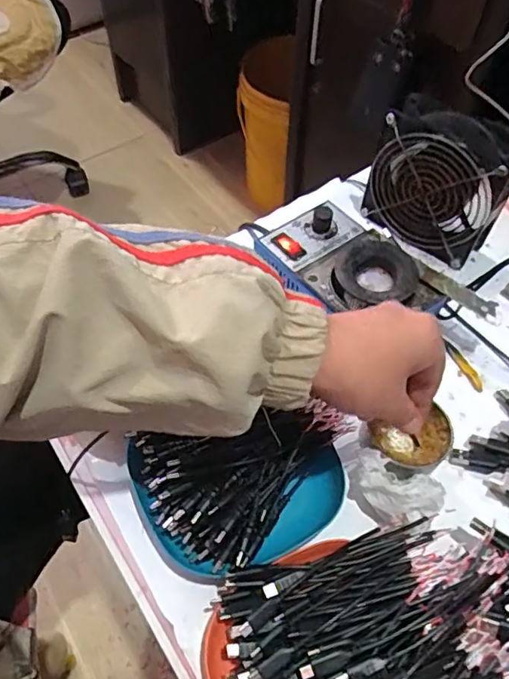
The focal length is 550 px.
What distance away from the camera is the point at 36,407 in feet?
0.885

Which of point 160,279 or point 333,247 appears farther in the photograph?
point 333,247

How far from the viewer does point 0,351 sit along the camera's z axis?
9.92 inches

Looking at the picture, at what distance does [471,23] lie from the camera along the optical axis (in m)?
0.630

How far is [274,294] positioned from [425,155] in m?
0.280

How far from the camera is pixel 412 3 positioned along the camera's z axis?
0.660 m

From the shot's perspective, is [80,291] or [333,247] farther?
[333,247]

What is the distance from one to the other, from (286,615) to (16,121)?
1.501 m

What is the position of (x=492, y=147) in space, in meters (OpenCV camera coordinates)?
(0.195, -0.157, 0.469)

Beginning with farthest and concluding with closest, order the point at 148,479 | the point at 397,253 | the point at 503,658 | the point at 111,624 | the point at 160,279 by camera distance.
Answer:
1. the point at 111,624
2. the point at 397,253
3. the point at 148,479
4. the point at 503,658
5. the point at 160,279

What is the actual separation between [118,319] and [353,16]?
0.683m

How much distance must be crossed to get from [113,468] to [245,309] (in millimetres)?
215

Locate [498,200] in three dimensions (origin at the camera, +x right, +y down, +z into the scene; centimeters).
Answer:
(21.1, -12.0, 49.6)

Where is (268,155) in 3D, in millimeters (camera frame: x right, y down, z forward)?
(30, -432, 1315)

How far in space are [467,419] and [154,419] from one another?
0.890 ft

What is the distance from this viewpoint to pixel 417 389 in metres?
0.362

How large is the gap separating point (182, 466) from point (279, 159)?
42.76 inches

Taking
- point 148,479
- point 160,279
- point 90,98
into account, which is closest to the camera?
point 160,279

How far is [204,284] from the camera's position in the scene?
27.1 cm

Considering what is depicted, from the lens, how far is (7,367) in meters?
0.252

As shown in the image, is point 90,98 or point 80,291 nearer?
point 80,291

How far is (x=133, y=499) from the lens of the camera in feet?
1.287

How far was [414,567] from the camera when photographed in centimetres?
34.1
